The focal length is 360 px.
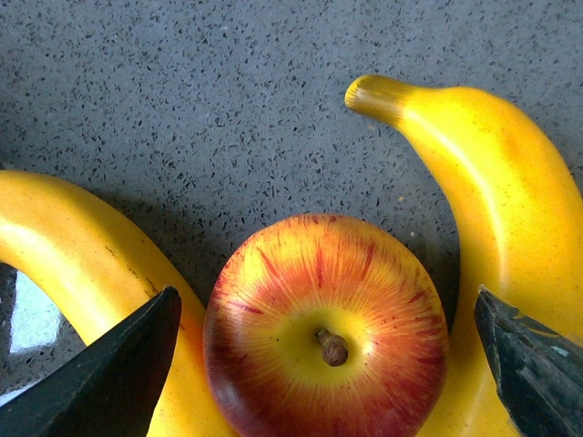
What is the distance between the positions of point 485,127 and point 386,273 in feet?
0.26

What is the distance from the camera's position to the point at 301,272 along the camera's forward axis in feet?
0.30

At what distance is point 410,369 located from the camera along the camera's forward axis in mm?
88

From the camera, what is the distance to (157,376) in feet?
0.28

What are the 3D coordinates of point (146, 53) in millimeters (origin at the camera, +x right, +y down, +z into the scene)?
(-71, -83, 176)

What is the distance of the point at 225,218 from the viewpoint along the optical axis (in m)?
0.16

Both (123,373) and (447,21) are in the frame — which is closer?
(123,373)

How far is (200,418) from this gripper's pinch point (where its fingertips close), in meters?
0.05

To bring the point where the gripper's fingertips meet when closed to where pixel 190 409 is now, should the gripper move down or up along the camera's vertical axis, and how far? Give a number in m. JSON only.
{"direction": "down", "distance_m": 0.036}

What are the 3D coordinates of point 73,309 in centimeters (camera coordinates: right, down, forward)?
(-7.3, 2.9, 12.0)

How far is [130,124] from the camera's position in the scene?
0.17 metres

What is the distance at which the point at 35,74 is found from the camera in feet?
0.58

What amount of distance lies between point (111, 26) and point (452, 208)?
18.4cm

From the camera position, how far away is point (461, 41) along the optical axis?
0.17 meters

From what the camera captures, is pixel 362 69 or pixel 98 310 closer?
pixel 98 310

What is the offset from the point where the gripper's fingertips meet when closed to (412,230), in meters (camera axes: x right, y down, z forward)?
(0.044, -0.018, 0.057)

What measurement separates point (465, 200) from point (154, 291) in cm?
11.9

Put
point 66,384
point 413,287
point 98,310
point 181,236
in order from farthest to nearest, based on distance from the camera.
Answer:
1. point 181,236
2. point 98,310
3. point 413,287
4. point 66,384

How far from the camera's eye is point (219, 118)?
16.9 cm

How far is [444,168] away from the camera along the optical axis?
0.14m

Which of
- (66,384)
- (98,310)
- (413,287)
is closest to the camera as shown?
(66,384)

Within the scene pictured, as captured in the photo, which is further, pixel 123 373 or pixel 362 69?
pixel 362 69

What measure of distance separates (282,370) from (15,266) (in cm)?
10.7

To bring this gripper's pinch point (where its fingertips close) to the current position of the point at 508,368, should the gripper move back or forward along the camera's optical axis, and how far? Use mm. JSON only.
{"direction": "back", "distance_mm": 18}

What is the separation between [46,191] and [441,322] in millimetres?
140

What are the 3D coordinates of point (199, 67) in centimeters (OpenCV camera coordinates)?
(-4.4, -7.5, 17.4)

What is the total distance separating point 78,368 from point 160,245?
0.10m
